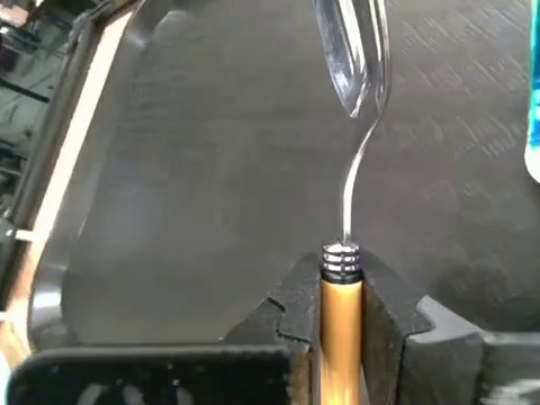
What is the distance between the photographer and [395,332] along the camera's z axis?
2.40 inches

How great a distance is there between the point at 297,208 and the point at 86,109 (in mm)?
419

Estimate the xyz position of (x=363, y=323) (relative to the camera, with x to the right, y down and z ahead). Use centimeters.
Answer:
(2.1, 2.7, 8.1)

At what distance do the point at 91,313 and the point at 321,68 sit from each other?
26.3 centimetres

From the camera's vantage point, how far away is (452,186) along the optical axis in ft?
0.418

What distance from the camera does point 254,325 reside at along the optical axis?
0.207ft

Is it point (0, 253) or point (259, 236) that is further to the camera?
point (0, 253)

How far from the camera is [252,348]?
0.035 meters

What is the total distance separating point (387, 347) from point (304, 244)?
0.346 ft

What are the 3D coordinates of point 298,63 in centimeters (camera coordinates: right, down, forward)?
(1.7, -7.9, 20.8)

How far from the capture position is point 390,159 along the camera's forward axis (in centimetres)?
14.9

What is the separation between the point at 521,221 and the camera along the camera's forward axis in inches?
4.29

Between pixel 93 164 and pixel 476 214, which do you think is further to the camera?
pixel 93 164

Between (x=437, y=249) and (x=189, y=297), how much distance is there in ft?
0.489

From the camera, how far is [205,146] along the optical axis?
25.5cm

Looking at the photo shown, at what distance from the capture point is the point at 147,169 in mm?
308

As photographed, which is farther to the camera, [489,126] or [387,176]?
[387,176]

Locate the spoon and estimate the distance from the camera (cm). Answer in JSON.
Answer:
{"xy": [351, 68], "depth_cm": 9.3}
